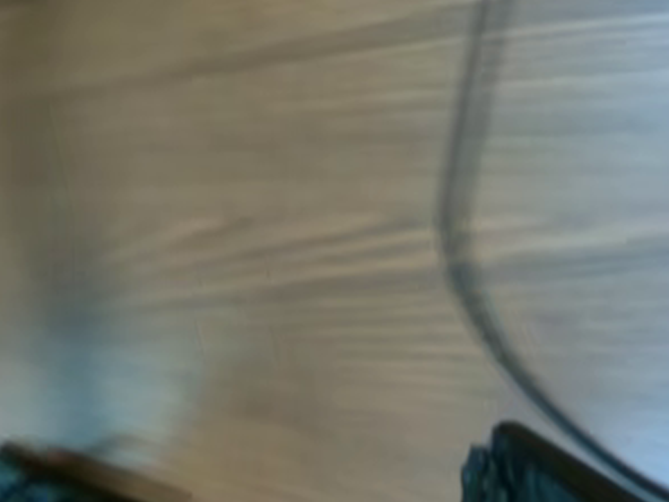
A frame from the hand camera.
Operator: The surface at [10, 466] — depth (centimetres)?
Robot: The surface at [10, 466] is at a depth of 59.0 cm.
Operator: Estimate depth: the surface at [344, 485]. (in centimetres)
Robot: In this image, the depth of the surface at [344, 485] is roughly 41.2 cm.
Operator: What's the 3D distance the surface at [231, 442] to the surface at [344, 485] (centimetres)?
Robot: In the real scene, the surface at [231, 442] and the surface at [344, 485] are separated by 8.0 cm, point to point.
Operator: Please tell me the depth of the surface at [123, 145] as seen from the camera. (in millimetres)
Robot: Looking through the camera, the surface at [123, 145] is about 458 mm away.
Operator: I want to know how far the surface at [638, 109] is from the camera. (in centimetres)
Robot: From the lens, the surface at [638, 109] is about 29.8 cm away.
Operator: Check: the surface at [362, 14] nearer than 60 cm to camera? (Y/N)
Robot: Y.
